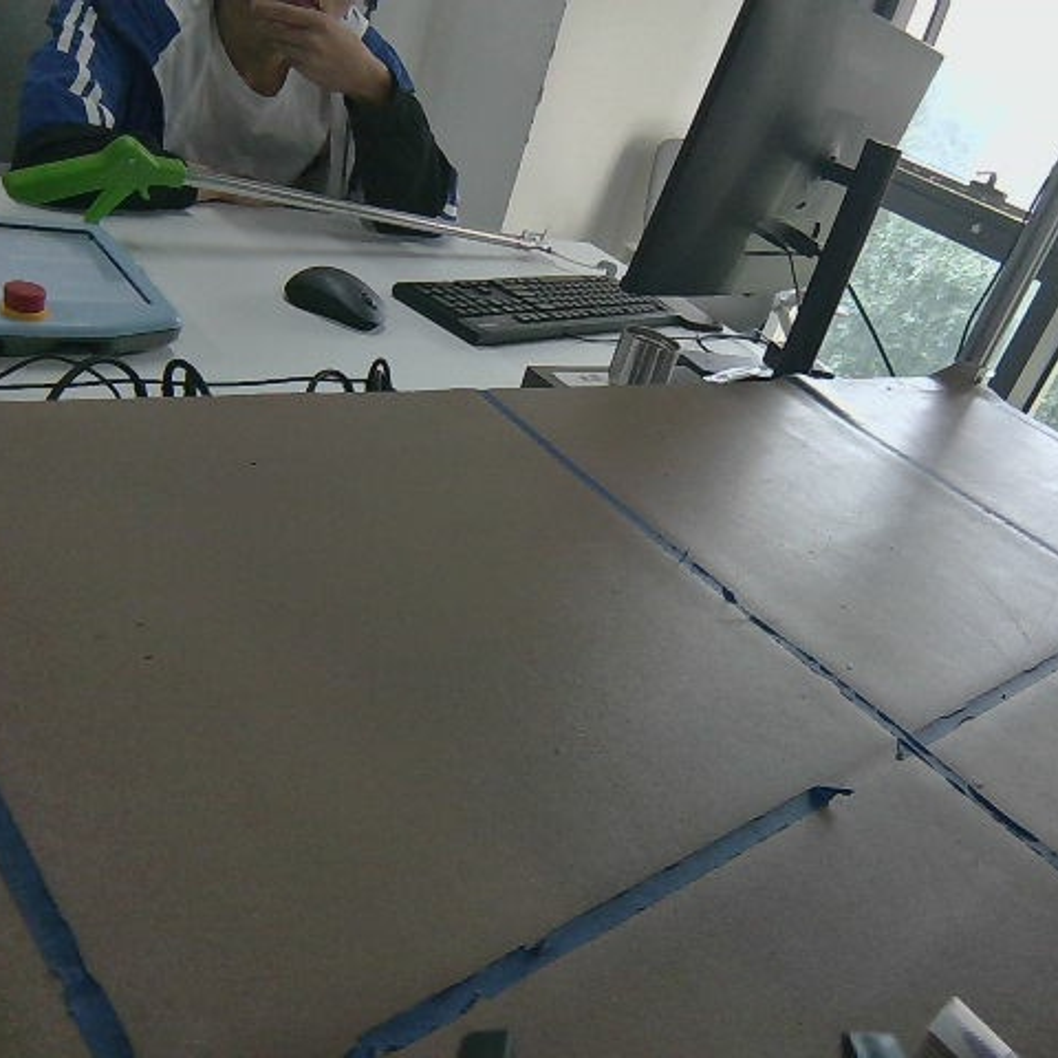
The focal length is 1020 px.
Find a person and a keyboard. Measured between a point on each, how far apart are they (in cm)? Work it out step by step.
Person: pixel (234, 87), depth ≈ 128.3 cm
Keyboard: pixel (530, 307), depth ≈ 125.2 cm
Gap in the image plane ≈ 46.8 cm
Depth gap = 128.3 − 125.2 = 3.1 cm
Distance = √(gap in the image plane² + depth gap²) = √(46.8² + 3.1²) = 46.9 cm
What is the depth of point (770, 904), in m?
0.409
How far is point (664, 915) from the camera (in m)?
0.386
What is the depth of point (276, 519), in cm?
52.9
